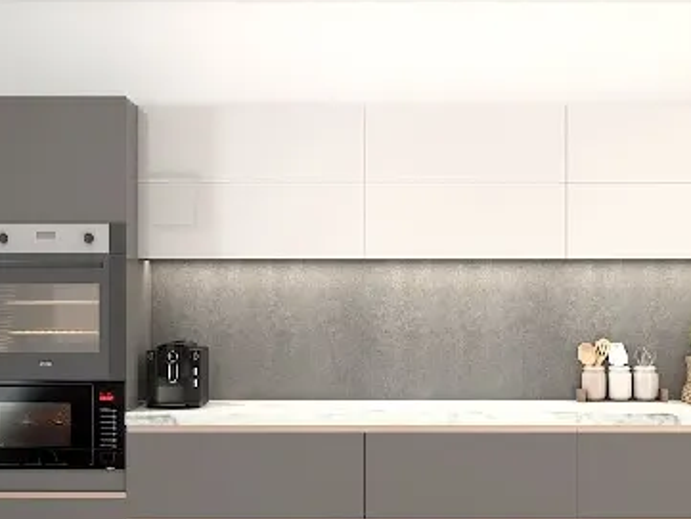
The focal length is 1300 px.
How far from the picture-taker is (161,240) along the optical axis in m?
5.26

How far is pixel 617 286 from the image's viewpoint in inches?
220

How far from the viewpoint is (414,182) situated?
526 centimetres

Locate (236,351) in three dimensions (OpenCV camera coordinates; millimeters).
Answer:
(-471, 399, 5632)

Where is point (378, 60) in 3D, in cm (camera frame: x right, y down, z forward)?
(14, -84, 558)

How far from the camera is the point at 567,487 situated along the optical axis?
16.0ft

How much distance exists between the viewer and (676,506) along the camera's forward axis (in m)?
4.86

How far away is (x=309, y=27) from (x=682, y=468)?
239 cm

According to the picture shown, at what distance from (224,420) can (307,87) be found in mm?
1516

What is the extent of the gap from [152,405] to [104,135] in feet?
3.62

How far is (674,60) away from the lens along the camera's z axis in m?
5.55

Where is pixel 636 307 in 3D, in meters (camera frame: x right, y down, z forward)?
(1.26, 0.21, 5.59)

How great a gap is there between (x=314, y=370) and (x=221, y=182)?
0.94 meters

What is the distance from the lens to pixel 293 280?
5644 millimetres

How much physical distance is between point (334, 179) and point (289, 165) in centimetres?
18

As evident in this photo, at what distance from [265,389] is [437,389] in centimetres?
75

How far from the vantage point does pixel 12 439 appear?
496 centimetres

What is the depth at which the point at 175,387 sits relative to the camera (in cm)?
514
